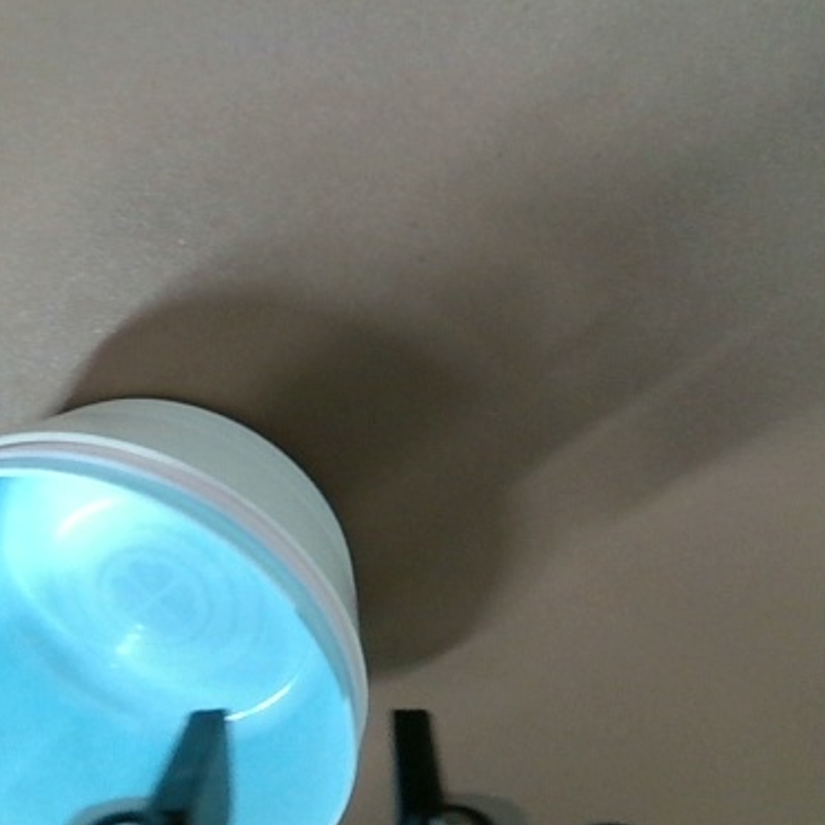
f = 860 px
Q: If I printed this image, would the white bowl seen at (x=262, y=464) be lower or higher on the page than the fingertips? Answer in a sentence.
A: In the image, the white bowl seen at (x=262, y=464) appears higher than the fingertips.
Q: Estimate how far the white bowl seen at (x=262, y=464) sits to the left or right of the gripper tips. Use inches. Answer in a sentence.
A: Laterally, the white bowl seen at (x=262, y=464) lies away from the gripper tips by 0.5 in left.
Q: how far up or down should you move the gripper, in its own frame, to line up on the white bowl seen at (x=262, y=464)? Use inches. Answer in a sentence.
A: The TCP, moving up or down in the tool frame to center on the white bowl seen at (x=262, y=464), needs to go 2.0 in up.
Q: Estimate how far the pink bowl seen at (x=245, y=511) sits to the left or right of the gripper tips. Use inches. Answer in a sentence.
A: Laterally, the pink bowl seen at (x=245, y=511) lies away from the gripper tips by 0.5 in left.
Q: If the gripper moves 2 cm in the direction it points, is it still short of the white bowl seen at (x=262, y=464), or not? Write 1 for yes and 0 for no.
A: 1
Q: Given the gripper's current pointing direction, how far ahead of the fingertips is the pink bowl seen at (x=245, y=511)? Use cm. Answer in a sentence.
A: Along where the gripper points, the separation between its tips and the pink bowl seen at (x=245, y=511) is 1.2 cm.
